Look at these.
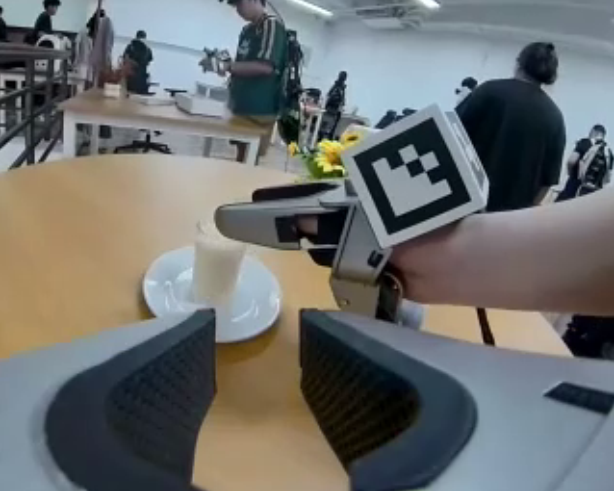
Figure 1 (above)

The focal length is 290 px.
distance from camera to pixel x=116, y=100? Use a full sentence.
Pixel x=116, y=100 has a depth from the camera of 45.7 inches.
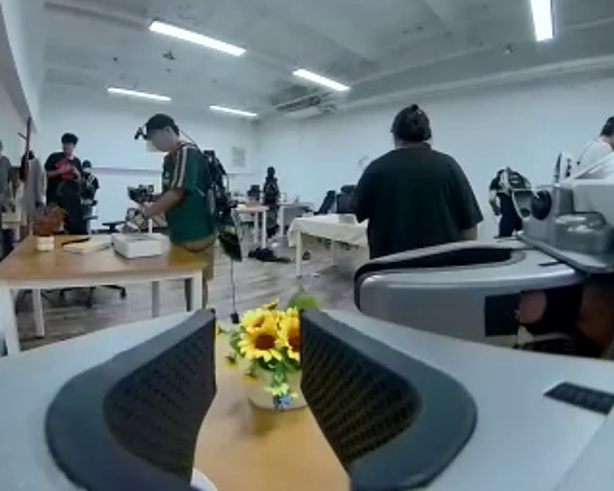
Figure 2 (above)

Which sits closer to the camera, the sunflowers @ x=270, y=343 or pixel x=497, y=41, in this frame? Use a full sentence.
Between the sunflowers @ x=270, y=343 and pixel x=497, y=41, the one that comes first in depth is the sunflowers @ x=270, y=343.
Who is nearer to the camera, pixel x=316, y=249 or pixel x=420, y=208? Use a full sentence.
Between pixel x=316, y=249 and pixel x=420, y=208, the one that comes first in depth is pixel x=420, y=208.
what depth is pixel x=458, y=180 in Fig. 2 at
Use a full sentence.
The camera is separated from pixel x=458, y=180 in Fig. 2 by 49.8 inches.
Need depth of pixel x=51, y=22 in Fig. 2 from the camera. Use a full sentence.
Pixel x=51, y=22 in Fig. 2 is at a depth of 79.6 inches.
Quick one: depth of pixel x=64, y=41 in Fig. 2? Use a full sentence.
The picture puts pixel x=64, y=41 in Fig. 2 at a depth of 97.8 inches.
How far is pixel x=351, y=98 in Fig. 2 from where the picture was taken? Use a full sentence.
Measured from the camera, pixel x=351, y=98 in Fig. 2 is 189.6 inches away.
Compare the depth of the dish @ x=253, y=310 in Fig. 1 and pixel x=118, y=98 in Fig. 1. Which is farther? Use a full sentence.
Ranking the dish @ x=253, y=310 in Fig. 1 and pixel x=118, y=98 in Fig. 1 by depth, the farther comes out as pixel x=118, y=98 in Fig. 1.
